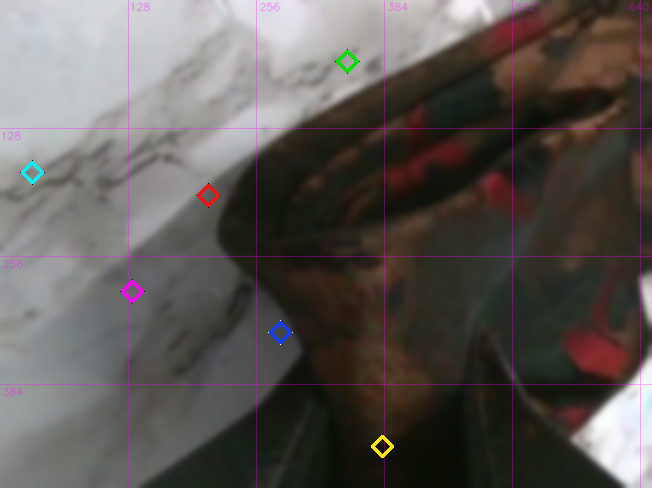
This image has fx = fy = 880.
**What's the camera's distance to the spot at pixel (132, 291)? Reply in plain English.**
The distance between the camera and the spot at pixel (132, 291) comes out to 16.4cm.

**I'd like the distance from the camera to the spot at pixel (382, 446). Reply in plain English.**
The distance between the camera and the spot at pixel (382, 446) comes out to 12.4cm.

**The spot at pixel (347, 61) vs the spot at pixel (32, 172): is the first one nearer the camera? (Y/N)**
N

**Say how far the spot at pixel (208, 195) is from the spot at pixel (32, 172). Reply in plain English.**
Going straight from the spot at pixel (208, 195) to the spot at pixel (32, 172) covers 3.1cm.

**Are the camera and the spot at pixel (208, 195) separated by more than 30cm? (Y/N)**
N

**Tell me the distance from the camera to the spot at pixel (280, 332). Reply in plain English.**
The distance between the lens and the spot at pixel (280, 332) is 17.7cm.

